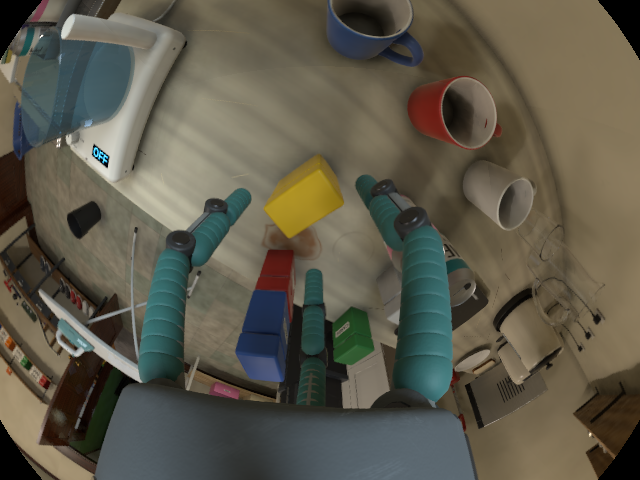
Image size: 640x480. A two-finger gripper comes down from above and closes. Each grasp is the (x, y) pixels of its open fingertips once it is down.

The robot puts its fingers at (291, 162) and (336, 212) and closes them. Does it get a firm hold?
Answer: Yes

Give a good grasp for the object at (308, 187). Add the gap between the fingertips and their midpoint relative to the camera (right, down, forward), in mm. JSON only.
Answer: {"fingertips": [[291, 160], [313, 228]], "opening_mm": 85, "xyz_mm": [-19, -48, 242]}

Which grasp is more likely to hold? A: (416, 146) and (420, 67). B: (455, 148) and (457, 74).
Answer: B

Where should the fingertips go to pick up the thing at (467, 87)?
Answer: [[451, 73], [455, 149]]

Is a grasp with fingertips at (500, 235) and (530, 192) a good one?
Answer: No

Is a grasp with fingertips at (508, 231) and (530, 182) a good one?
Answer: No

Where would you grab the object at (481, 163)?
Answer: [[489, 222], [515, 168]]

